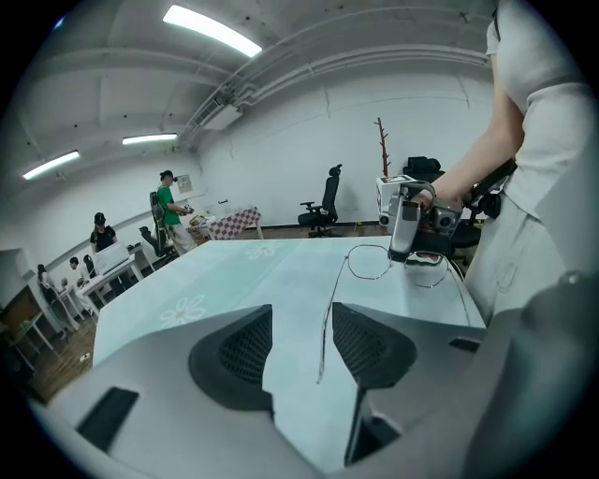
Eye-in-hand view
(1) The surface at (398, 221) to the lenses at pixel (366, 264), how far (centimetres)?
Solution: 20.5 cm
(2) By what amount is the lenses at pixel (366, 264) deeper than the surface at (431, 276) (centimetres)?
Solution: 10.2 cm
(3) what is distance of the surface at (409, 155) to the camera
Give it in centimetres.
Solution: 180.8 cm
(4) Could you check which is nearer to the camera, the surface at (356, 267) or the surface at (398, 221)?
Solution: The surface at (398, 221)
(5) How far away from the viewer does the surface at (346, 215) sit (centimetres)?
Solution: 263.9 cm
